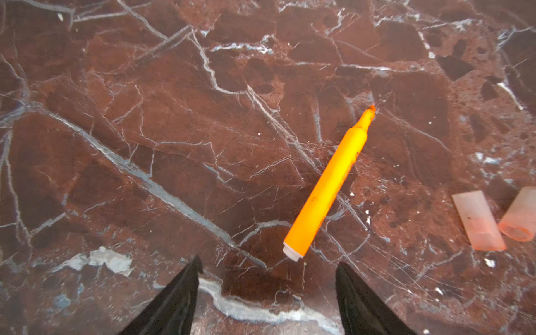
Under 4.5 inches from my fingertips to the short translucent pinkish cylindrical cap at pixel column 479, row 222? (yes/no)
no
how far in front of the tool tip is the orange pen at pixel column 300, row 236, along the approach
1.1 inches
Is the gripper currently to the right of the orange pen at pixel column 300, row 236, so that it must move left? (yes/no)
no
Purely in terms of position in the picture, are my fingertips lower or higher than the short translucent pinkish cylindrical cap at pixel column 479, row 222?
lower
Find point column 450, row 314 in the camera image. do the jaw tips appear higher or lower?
higher
